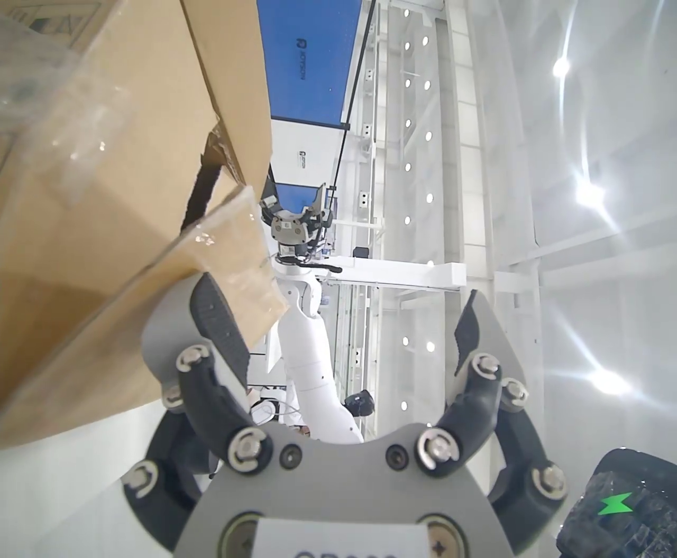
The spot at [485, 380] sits 8 centimeters from the camera.
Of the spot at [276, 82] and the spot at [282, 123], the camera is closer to the spot at [276, 82].
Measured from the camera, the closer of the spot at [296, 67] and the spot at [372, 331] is the spot at [296, 67].
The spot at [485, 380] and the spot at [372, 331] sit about 728 centimeters from each other.
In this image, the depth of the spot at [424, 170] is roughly 662 centimeters.
